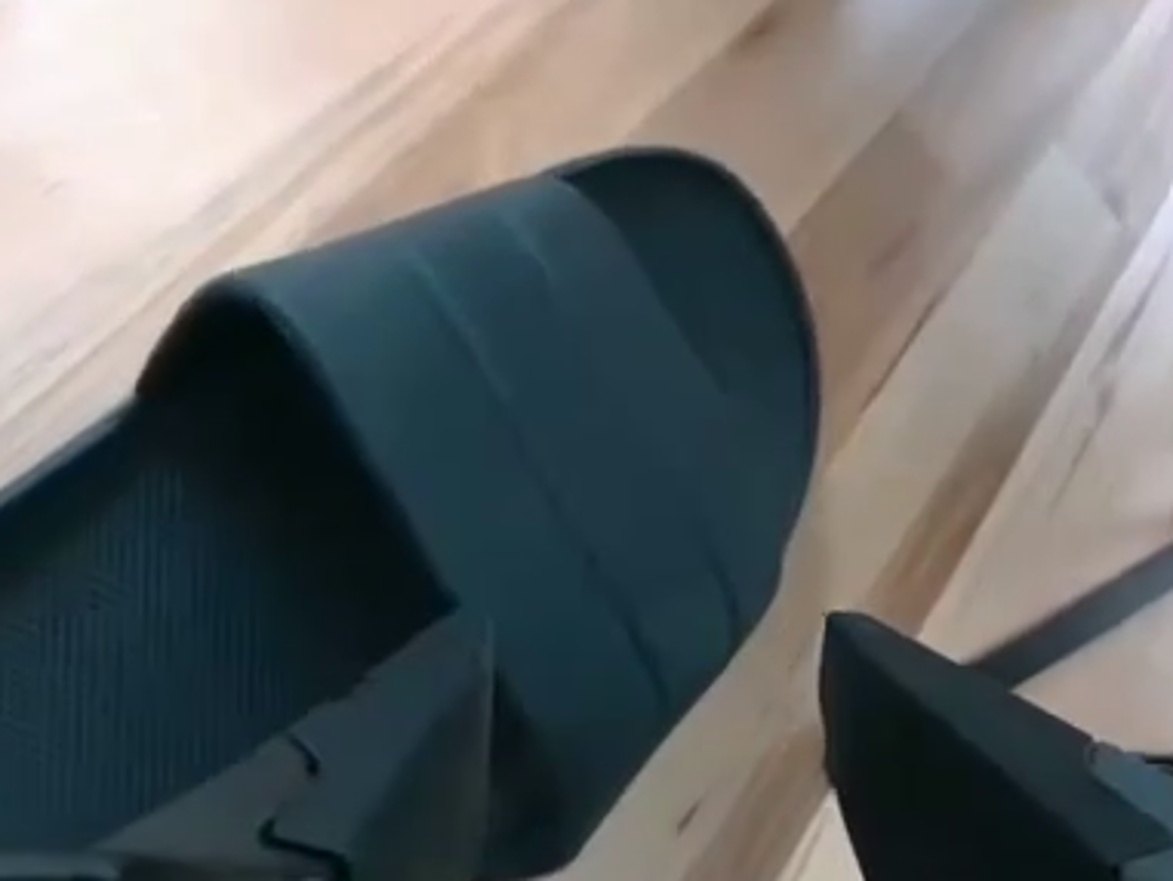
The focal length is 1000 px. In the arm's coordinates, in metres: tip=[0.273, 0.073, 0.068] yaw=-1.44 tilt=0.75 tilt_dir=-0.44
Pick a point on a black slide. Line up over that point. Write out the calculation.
Black slide: pixel (364, 528)
Spot straight below the gripper: (569, 681)
Error right in the picture ≈ -0.028 m
Error up in the picture ≈ 0.019 m
Picture right, in the arm's axes = (cos(yaw), sin(yaw)) = (cos(-1.44), sin(-1.44)) = (0.130, -0.991)
Picture up, in the arm's axes = (-sin(yaw), cos(yaw)) = (0.991, 0.130)
Move = error right · picture right + error up · picture up = -0.028 · (0.130, -0.991) + 0.019 · (0.991, 0.130) = (0.015, 0.030) m
Goal = tip + move = (0.273, 0.073) + (0.015, 0.030) = (0.288, 0.103) m
Distance to move = √(0.015² + 0.030²) = 0.034 m
Lined up before the move (within 0.02 m)? 0.034 ≥ 0.02, so no
